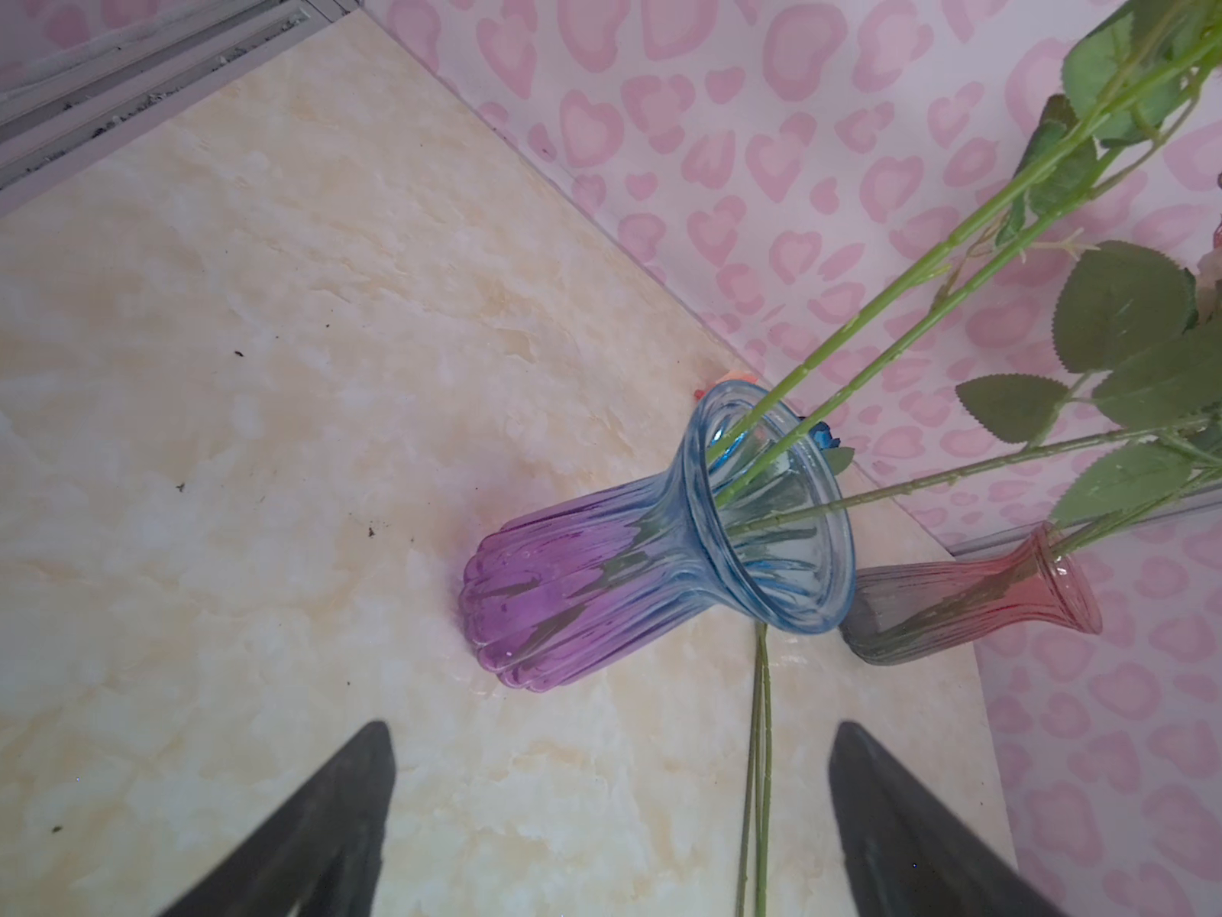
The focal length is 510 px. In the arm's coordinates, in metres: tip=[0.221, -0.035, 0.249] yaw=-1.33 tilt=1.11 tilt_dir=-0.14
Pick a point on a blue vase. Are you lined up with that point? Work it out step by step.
Blue vase: pixel (598, 571)
Spot straight below the gripper: (310, 767)
Error right in the image ≈ 0.080 m
Error up in the image ≈ 0.076 m
Image right, in the arm's axes = (cos(yaw), sin(yaw)) = (cos(-1.33), sin(-1.33)) = (0.238, -0.971)
Image up, in the arm's axes = (-sin(yaw), cos(yaw)) = (0.971, 0.238)
Move = error right × image right + error up × image up = 0.080 × (0.238, -0.971) + 0.076 × (0.971, 0.238) = (0.093, -0.060) m
Goal = tip + move = (0.221, -0.035) + (0.093, -0.060) = (0.314, -0.095) m
Distance to move = √(0.093² + (-0.060)²) = 0.111 m
Lined up (within 0.02 m)? 0.111 ≥ 0.02, so no
